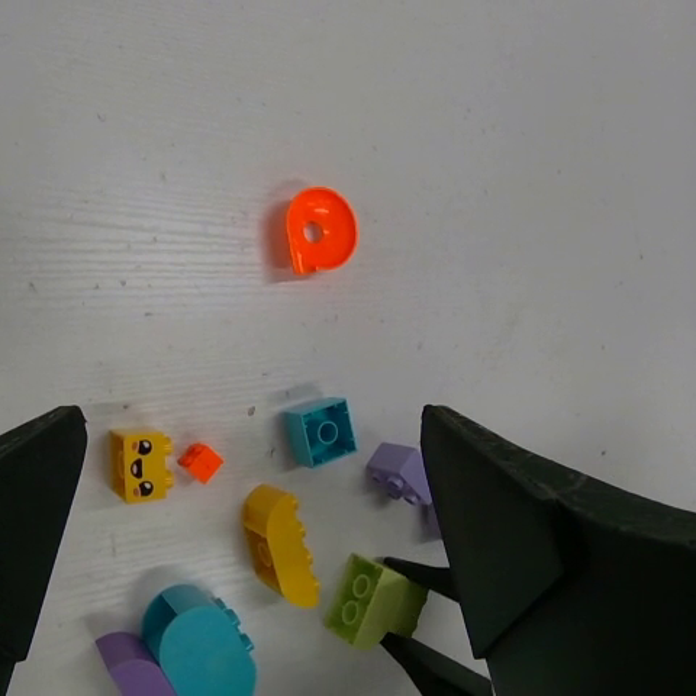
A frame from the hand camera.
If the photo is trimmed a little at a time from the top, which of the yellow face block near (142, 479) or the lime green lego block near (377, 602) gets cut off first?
The yellow face block.
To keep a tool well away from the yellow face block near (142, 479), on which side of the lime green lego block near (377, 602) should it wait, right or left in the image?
Right.
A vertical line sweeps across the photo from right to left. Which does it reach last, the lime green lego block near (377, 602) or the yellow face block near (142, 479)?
The yellow face block.
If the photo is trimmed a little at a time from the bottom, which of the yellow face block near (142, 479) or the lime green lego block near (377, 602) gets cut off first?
The lime green lego block.
